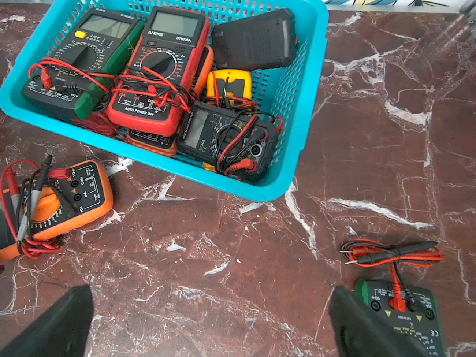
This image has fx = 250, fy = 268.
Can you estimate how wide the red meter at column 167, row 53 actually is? Just about 8.7cm.
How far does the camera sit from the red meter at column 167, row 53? It's about 33.1cm away.
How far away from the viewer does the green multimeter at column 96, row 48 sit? That's 31.9cm.
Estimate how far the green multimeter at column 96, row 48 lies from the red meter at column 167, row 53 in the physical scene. They're about 9.0cm apart.
